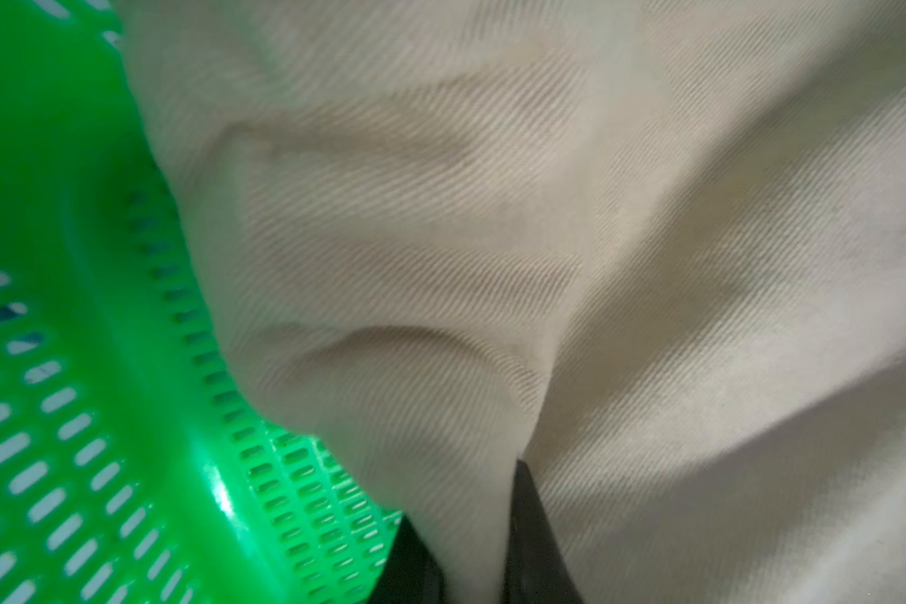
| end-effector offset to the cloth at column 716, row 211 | Right 0.059 metres / up 0.061 metres / forward 0.027 metres. |
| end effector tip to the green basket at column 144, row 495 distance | 0.113 metres. |
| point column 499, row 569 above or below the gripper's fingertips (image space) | Below. |
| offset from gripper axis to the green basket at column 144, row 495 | Left 0.110 metres / down 0.023 metres. |
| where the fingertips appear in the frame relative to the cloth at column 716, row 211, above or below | Below. |
